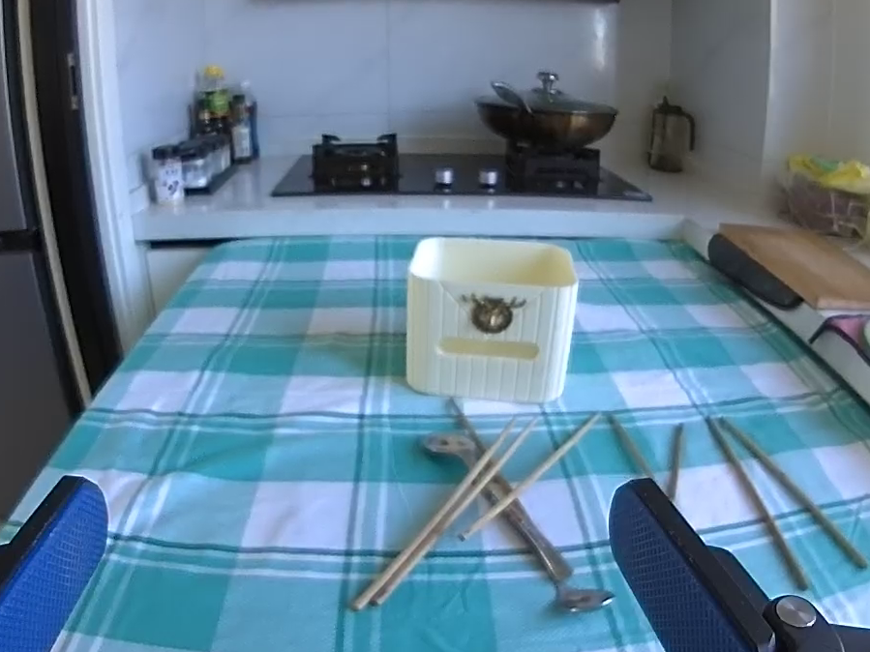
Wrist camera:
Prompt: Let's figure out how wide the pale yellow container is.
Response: That'd be about 6.3 inches.

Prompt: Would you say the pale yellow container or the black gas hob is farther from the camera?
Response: My answer is the black gas hob.

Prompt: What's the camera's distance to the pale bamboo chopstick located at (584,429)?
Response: The depth is 20.4 inches.

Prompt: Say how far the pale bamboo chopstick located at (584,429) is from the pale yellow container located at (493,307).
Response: Straight line: 5.7 inches.

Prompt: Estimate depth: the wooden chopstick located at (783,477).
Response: I'd say 16.7 inches.

